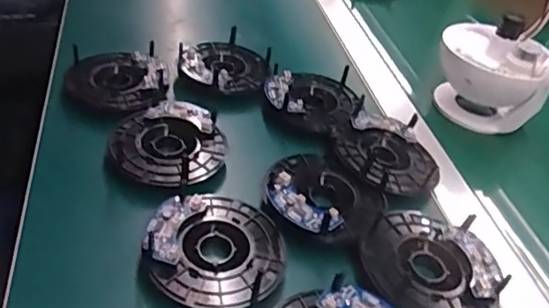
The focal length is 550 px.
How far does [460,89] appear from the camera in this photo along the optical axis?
0.59 metres

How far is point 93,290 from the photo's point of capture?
15.31 inches

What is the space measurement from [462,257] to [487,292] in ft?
0.10

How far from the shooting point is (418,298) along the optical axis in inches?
15.05

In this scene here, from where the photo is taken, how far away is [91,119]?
0.51 m

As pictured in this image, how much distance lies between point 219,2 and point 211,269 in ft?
1.96

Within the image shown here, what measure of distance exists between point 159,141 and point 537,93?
38.5cm

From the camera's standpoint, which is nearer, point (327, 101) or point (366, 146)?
point (366, 146)

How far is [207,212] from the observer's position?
1.374ft

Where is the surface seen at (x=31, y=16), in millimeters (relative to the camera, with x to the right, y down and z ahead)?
(-366, -207, 798)

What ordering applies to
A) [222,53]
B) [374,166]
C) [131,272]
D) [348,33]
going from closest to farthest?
[131,272]
[374,166]
[222,53]
[348,33]

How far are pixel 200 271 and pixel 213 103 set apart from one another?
0.22 m

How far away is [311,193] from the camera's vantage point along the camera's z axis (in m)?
0.46

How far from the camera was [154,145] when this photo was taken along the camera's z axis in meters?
0.48

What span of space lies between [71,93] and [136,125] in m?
0.09

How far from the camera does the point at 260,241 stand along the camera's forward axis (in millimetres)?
407

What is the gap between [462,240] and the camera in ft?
1.42

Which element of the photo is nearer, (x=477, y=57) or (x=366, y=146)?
(x=366, y=146)

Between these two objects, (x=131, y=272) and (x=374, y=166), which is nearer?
(x=131, y=272)

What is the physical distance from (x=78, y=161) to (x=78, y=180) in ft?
0.07

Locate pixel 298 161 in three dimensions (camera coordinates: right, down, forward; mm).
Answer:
(21, 7, 487)

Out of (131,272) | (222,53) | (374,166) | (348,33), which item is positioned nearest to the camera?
(131,272)

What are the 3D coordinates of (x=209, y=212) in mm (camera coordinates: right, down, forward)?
(-50, 45, 419)
